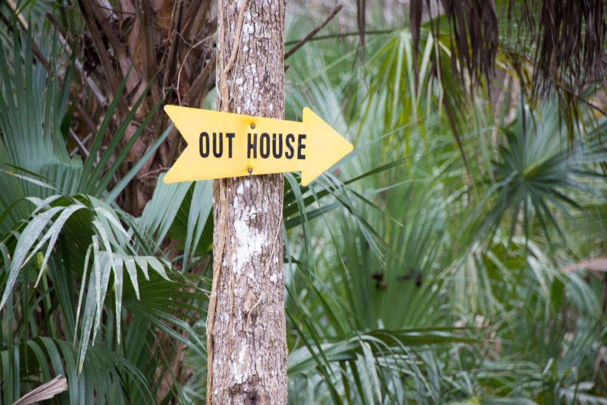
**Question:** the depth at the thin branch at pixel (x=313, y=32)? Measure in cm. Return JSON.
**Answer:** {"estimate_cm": 192.2}

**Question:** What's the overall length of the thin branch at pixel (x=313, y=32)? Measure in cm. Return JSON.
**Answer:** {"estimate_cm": 17.0}

